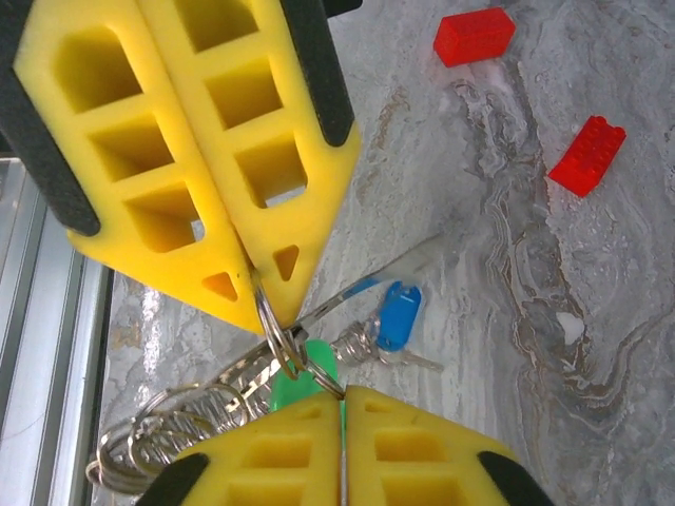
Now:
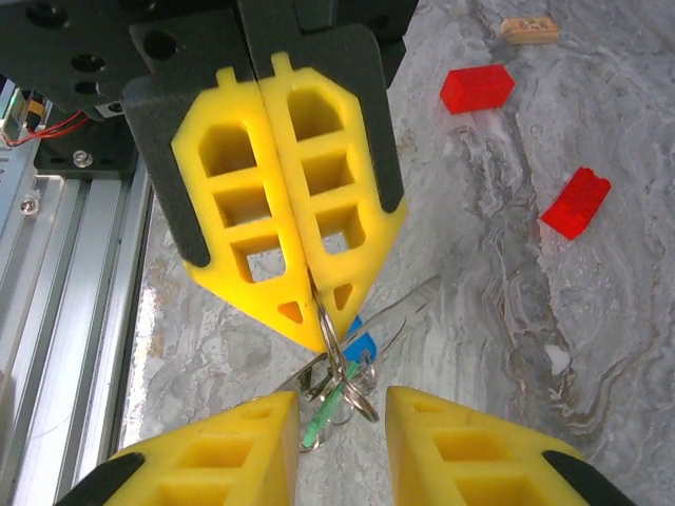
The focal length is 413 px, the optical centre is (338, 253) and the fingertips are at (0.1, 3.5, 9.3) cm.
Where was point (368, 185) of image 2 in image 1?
[303, 108]
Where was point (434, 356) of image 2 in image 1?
[435, 331]
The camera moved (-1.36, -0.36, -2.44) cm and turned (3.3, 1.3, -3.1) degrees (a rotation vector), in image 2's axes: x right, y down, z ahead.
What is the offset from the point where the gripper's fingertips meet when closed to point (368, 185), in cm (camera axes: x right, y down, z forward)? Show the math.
In image 1: (303, 108)
Lens distortion: small
With the camera's turn undone = (303, 108) rotated by (-3.3, -1.3, 3.1) degrees = (301, 132)
Disparity in x = 301 − 368 = -67 px
Pixels from centre = 301 − 338 = -37 px
Depth = (focal length × move right − pixels from centre × move ahead) / disparity = (413 × (-1.36) − (-37) × (-2.44)) / (-67) = (-561.68 − 90.28) / (-67) = -651.96 / (-67) = 9.7 cm
Right of the camera = (x − centre x) × depth / focal length = (368 − 338) × 9.7 / 413 = 0.7 cm
Down from the camera = (y − centre y) × depth / focal length = (185 − 253) × 9.7 / 413 = -1.6 cm
From the fingertips = (right, down, depth) − fingertips = (0.7, -1.6, 9.7) − (0.1, 3.5, 9.3) = (0.6, -5.1, 0.4) cm
Would the fingertips close on that exact spot? no
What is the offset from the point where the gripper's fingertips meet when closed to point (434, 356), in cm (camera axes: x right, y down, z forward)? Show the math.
In image 1: (435, 331)
Lens distortion: small, but the shift is too small to rely on once the turn is undone
Depth by eye ≈ 28.4 cm
Right of the camera = (x − centre x) × depth / focal length = (434 − 338) × 28.4 / 413 = 6.6 cm
Down from the camera = (y − centre y) × depth / focal length = (356 − 253) × 28.4 / 413 = 7.1 cm
From the fingertips = (right, down, depth) − fingertips = (6.6, 7.1, 28.4) − (0.1, 3.5, 9.3) = (6.5, 3.6, 19.1) cm
Would the fingertips close on that exact spot? no
